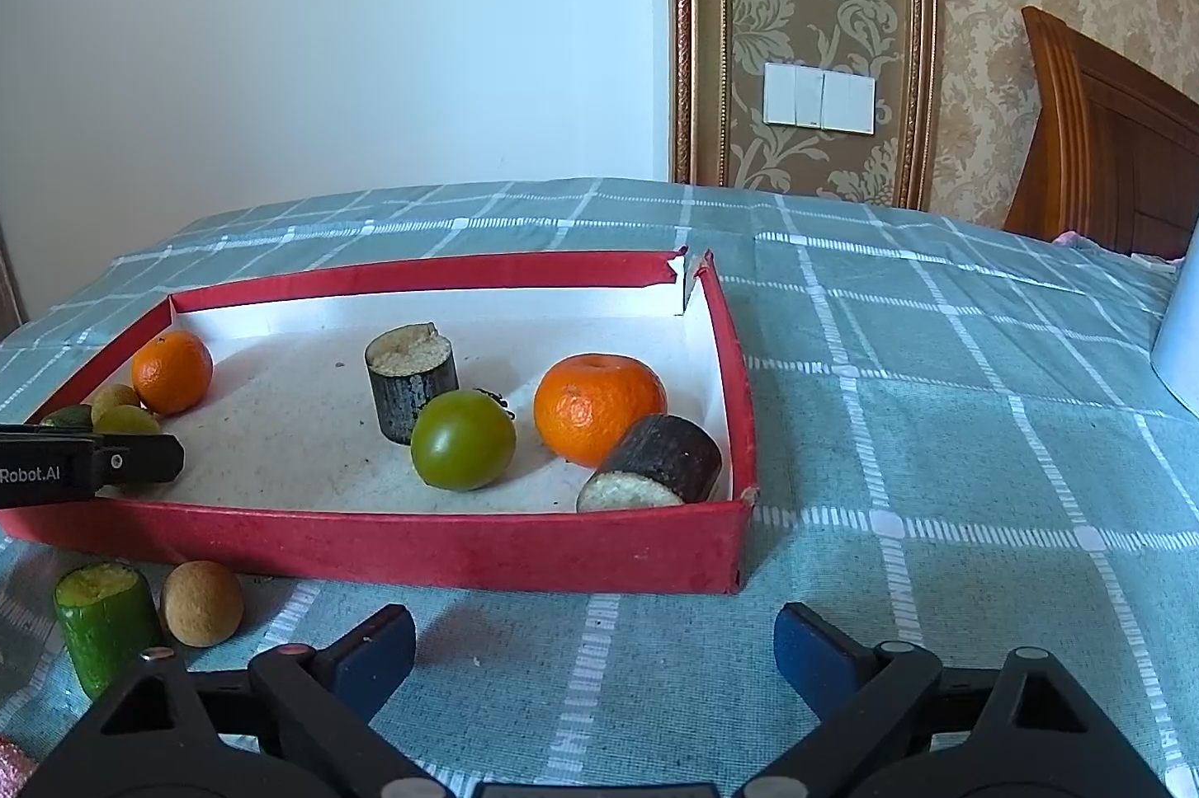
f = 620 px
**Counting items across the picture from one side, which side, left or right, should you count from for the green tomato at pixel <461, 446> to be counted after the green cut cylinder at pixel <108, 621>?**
Left.

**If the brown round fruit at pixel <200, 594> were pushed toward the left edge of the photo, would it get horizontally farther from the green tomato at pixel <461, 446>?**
Yes.

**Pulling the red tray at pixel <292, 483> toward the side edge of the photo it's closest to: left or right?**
Left.

